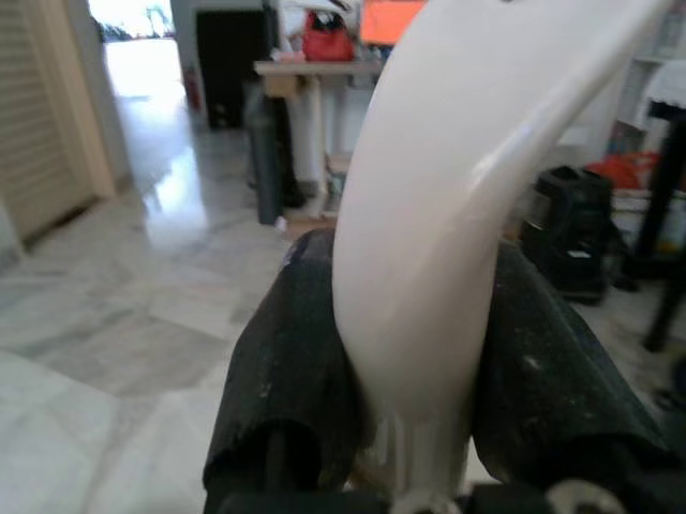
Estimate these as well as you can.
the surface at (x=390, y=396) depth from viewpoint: 6.1 cm
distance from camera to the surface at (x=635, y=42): 7.1 cm
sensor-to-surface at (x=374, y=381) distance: 6.1 cm
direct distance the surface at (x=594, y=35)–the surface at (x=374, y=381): 6.3 cm
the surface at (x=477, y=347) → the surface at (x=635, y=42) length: 5.7 cm
